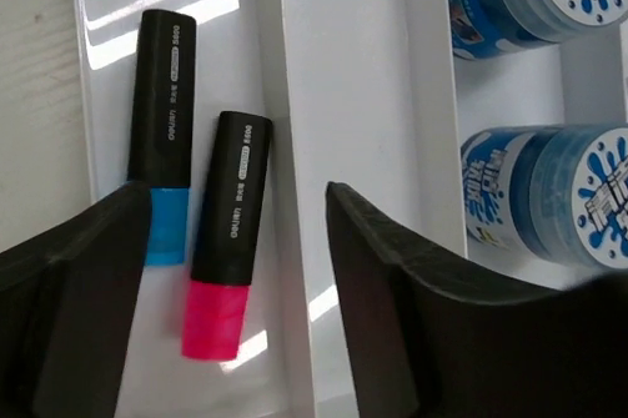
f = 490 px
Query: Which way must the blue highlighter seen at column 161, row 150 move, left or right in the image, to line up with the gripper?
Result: Right
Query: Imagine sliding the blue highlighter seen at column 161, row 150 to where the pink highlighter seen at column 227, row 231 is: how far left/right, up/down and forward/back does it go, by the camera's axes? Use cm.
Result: Right 2.6 centimetres / down 3.4 centimetres / forward 0.6 centimetres
